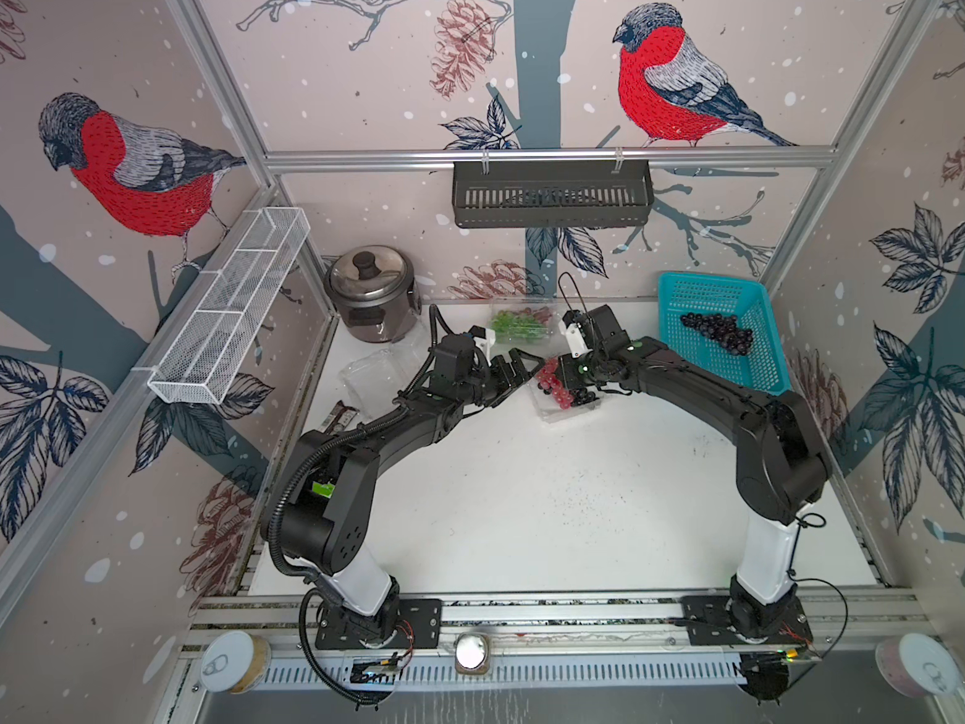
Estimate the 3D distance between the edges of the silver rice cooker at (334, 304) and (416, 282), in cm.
18.9
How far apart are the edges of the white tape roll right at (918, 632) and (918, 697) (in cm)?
8.5
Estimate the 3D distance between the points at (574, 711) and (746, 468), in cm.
48.4
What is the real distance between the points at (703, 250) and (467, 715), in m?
1.083
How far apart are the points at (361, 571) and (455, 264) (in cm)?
79.5
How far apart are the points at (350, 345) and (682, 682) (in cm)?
96.5
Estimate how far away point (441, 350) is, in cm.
71.1
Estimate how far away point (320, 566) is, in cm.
46.4
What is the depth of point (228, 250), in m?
0.831
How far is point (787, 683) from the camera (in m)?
0.703
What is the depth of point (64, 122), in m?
0.568
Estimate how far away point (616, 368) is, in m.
0.683
